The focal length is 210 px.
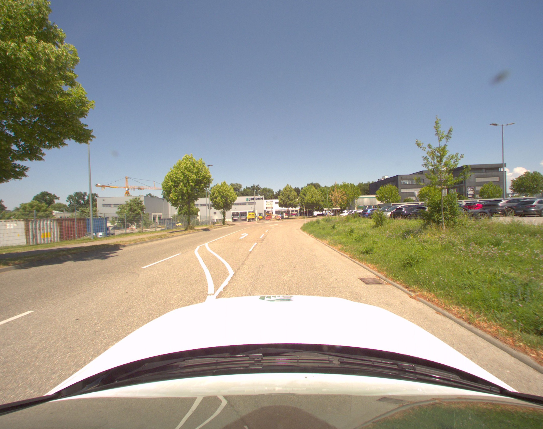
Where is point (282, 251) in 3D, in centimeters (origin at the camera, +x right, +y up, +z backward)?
(49, -158, -900)

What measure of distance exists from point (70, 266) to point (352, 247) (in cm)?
1015

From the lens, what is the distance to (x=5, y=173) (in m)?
7.42

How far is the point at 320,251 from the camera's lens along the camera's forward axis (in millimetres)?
9100

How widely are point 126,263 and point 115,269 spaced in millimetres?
826

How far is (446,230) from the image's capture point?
28.1 ft

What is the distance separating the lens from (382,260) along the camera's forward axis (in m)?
6.12

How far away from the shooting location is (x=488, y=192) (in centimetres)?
6176

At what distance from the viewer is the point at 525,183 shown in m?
59.5

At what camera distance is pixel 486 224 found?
24.8 ft

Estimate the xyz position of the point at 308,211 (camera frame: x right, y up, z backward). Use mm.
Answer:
(13444, 1256, -75870)

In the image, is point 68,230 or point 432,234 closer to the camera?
point 432,234

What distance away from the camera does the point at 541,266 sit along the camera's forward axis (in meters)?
4.39

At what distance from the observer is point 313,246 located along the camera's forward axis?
10.5 m

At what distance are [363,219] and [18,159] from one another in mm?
22014

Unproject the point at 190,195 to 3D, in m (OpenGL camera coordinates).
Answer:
(-8.08, 1.86, -21.03)

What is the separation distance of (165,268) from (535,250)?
963cm

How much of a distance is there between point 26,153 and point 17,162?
743mm

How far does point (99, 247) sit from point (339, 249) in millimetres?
10969

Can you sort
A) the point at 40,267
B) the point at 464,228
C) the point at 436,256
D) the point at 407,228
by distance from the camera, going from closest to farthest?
the point at 436,256
the point at 40,267
the point at 464,228
the point at 407,228

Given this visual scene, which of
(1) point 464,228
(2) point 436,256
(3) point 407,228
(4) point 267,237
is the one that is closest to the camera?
(2) point 436,256

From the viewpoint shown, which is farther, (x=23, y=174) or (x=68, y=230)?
(x=68, y=230)

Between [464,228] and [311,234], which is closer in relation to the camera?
[464,228]
